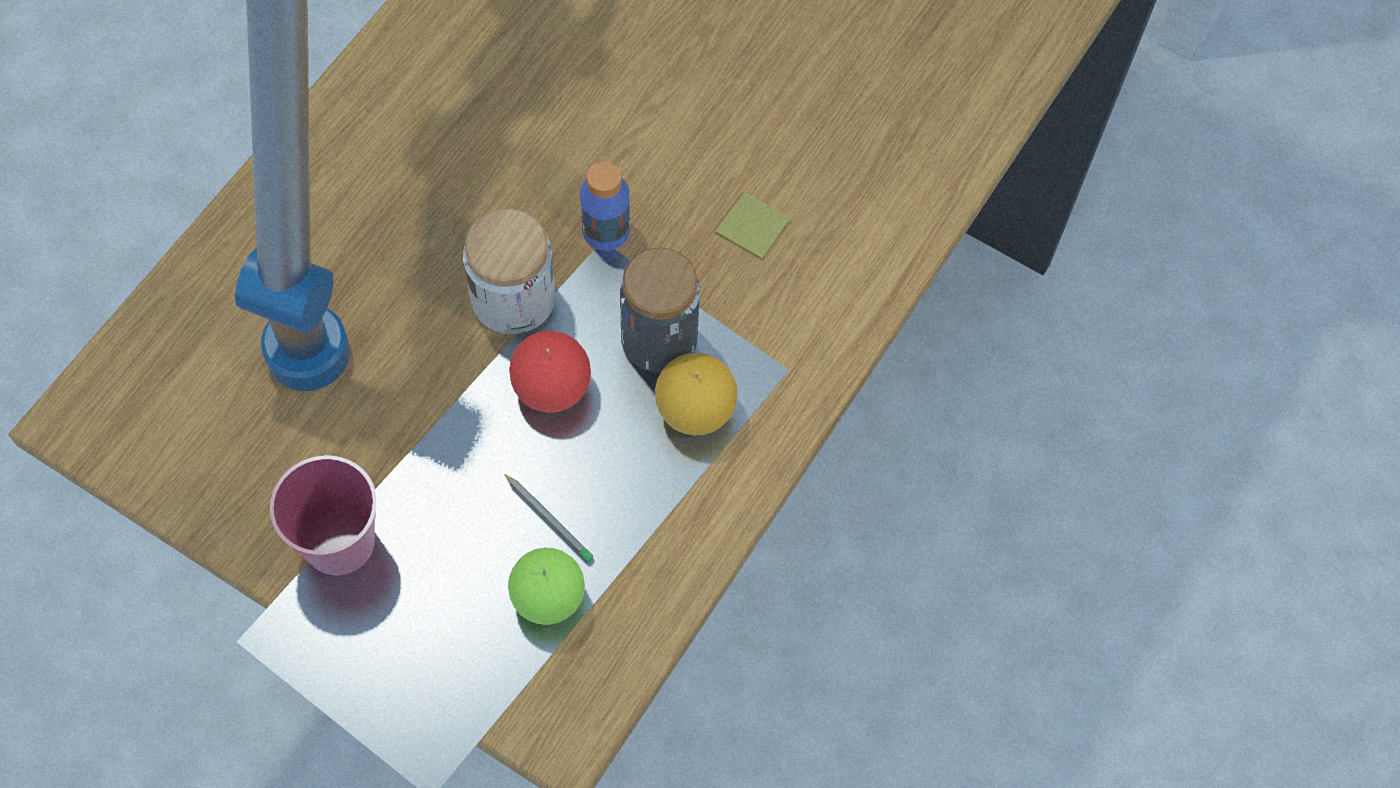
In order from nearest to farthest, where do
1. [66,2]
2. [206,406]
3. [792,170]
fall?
[206,406]
[792,170]
[66,2]

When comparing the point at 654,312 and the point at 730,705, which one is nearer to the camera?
the point at 654,312

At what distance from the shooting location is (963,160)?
1808mm

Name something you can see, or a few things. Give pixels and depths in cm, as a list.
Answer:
- bottle (605,207): 169.2 cm

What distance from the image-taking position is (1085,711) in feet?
7.915

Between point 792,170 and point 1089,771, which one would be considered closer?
point 792,170

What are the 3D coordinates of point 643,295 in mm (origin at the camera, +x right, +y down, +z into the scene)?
(-48, -83, 1605)

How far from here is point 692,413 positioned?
5.349 feet

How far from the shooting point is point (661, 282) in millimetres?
1610

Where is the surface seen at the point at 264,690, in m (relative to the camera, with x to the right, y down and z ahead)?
(-0.547, 0.373, 2.397)

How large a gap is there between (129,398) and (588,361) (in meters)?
0.408

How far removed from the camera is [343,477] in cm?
159.1

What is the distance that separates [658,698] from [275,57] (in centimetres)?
122.6

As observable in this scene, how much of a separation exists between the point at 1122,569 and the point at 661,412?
1.048 metres

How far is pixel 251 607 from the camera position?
8.010 ft

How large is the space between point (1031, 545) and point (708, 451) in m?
0.944

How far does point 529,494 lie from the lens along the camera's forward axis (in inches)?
64.79

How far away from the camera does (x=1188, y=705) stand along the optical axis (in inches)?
95.25
